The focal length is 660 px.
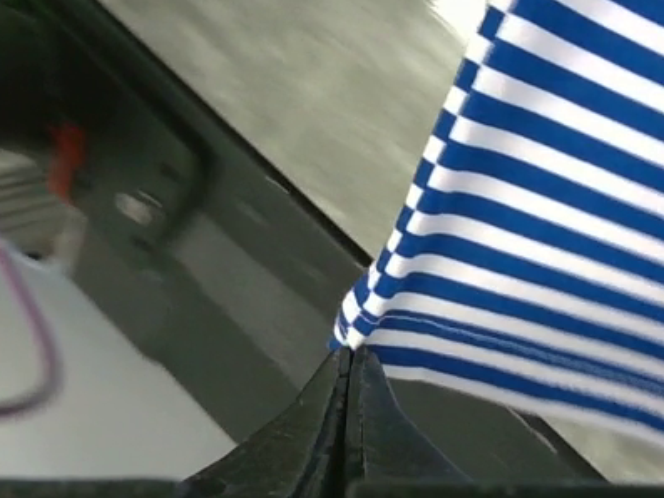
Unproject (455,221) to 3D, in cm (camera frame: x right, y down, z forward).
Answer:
(3.6, -0.8, 18.7)

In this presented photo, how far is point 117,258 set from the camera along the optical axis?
307mm

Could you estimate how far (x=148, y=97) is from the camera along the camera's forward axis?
26.9cm

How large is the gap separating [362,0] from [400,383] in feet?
0.431

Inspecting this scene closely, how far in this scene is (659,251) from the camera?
0.169 metres

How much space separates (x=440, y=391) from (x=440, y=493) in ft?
0.669

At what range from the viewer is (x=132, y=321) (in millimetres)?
317

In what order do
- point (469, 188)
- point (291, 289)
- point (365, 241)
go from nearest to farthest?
1. point (469, 188)
2. point (365, 241)
3. point (291, 289)

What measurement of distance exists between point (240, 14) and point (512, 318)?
0.141 meters

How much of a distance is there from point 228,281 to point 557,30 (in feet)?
0.539

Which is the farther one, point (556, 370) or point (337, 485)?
point (556, 370)

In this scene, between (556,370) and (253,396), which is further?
(253,396)

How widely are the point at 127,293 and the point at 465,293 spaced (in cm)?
18.0

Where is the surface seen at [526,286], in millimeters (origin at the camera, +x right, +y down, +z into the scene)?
(56, 11, 187)

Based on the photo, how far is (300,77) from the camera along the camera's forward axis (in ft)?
0.755

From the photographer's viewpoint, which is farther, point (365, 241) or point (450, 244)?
point (365, 241)

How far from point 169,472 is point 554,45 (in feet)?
0.930

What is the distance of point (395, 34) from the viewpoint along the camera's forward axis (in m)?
0.205

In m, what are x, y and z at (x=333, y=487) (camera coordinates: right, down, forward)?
(0.000, 0.028, 0.077)

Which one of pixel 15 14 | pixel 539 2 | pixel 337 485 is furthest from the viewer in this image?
pixel 15 14

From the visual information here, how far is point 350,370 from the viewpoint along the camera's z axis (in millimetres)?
126

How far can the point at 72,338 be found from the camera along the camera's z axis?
35.6cm

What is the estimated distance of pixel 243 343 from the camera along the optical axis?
0.917 feet
